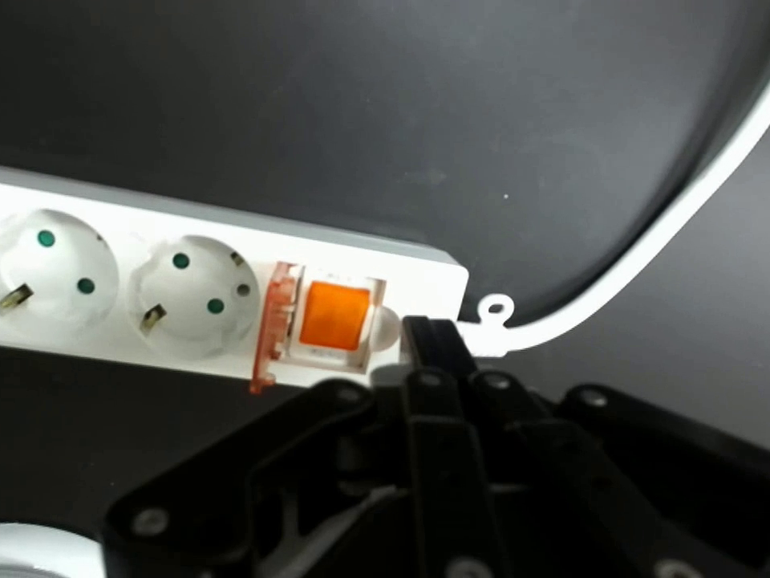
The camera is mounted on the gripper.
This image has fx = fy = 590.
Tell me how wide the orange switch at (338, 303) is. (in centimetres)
1.9 centimetres
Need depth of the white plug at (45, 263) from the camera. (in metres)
0.187 metres
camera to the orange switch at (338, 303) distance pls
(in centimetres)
18.6 centimetres
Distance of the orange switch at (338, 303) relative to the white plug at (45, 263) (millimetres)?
94 millimetres
